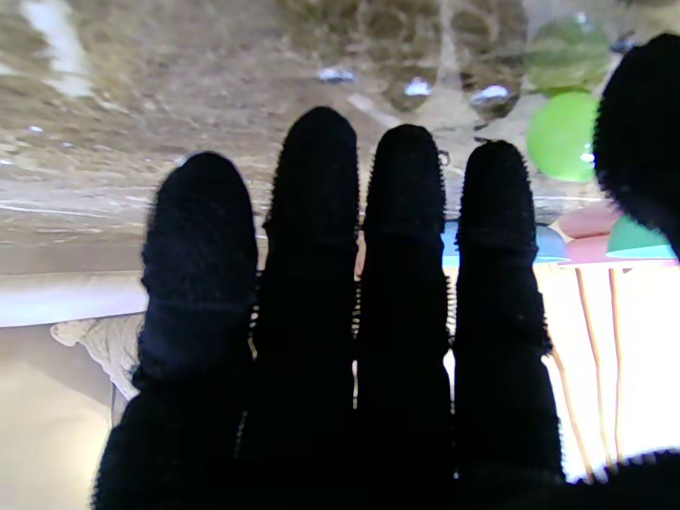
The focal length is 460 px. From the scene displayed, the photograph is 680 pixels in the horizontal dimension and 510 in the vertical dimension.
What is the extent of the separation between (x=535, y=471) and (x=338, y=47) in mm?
90

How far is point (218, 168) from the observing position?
8.0 cm

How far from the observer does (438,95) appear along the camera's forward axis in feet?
0.34

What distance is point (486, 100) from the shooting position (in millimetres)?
105

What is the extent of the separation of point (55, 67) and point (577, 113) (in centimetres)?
11.5

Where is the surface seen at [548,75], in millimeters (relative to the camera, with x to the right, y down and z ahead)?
(43, -37, 91)

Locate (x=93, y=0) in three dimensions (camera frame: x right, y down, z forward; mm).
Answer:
(-37, -39, 71)

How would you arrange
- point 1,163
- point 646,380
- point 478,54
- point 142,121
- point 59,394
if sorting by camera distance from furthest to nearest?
point 646,380
point 59,394
point 1,163
point 142,121
point 478,54

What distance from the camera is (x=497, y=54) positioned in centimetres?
8.4

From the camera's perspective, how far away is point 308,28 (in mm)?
78

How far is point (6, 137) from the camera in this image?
135 mm

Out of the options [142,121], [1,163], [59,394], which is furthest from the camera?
[59,394]

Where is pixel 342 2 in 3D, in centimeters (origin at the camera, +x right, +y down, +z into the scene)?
(0.1, -3.9, 7.0)

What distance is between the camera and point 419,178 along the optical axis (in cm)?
10.0

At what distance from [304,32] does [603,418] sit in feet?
2.63

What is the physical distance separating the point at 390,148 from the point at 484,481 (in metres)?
0.07

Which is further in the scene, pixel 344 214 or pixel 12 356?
pixel 12 356

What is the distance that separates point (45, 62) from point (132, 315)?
0.48m

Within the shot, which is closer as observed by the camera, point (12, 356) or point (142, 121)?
point (142, 121)

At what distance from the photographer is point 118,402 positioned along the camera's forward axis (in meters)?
0.50

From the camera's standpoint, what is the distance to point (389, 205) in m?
0.10

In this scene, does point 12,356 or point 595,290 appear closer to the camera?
point 12,356

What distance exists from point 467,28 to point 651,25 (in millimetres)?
31
